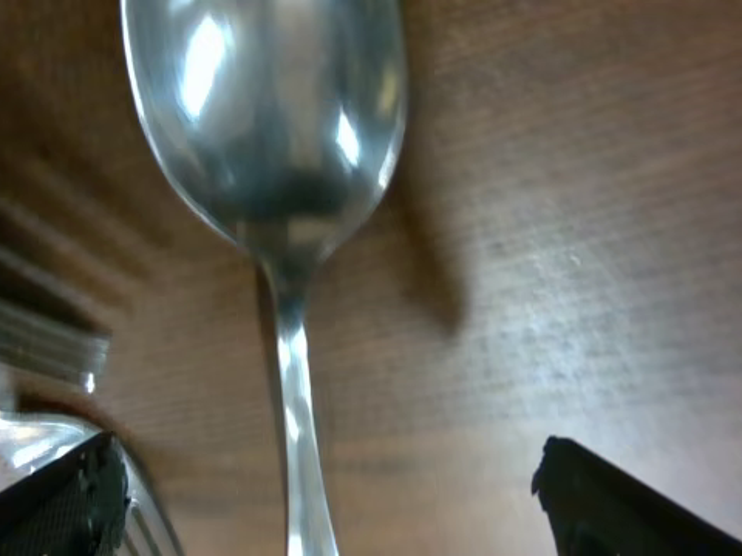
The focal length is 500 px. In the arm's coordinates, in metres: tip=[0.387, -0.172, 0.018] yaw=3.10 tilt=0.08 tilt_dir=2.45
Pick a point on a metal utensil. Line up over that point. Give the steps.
Metal utensil: pixel (31, 437)
Going straight down, the gripper lands at: (324, 380)
Offset right in the image ≈ -0.070 m
Offset up in the image ≈ -0.015 m
Image right, in the arm's axes = (cos(yaw), sin(yaw)) = (cos(3.10), sin(3.10)) = (-0.999, 0.042)
Image up, in the arm's axes = (-sin(yaw), cos(yaw)) = (-0.042, -0.999)
Move = offset right × image right + offset up × image up = -0.070 × (-0.999, 0.042) + (-0.015) × (-0.042, -0.999) = (0.071, 0.012) m
Target = tip + move = (0.387, -0.172) + (0.071, 0.012) = (0.458, -0.160) m
Length of the move = √(0.071² + 0.012²) = 0.072 m
Lined up before the move (within 0.02 m)? 0.072 ≥ 0.02, so no
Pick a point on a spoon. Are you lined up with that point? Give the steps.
Spoon: pixel (268, 77)
Going straight down, the gripper lands at: (324, 380)
Offset right in the image ≈ -0.009 m
Offset up in the image ≈ 0.066 m
Image right, in the arm's axes = (cos(yaw), sin(yaw)) = (cos(3.10), sin(3.10)) = (-0.999, 0.042)
Image up, in the arm's axes = (-sin(yaw), cos(yaw)) = (-0.042, -0.999)
Move = offset right × image right + offset up × image up = -0.009 × (-0.999, 0.042) + 0.066 × (-0.042, -0.999) = (0.006, -0.066) m
Target = tip + move = (0.387, -0.172) + (0.006, -0.066) = (0.393, -0.238) m
Length of the move = √(0.006² + (-0.066)²) = 0.066 m
Lined up (within 0.02 m)? 0.066 ≥ 0.02, so no
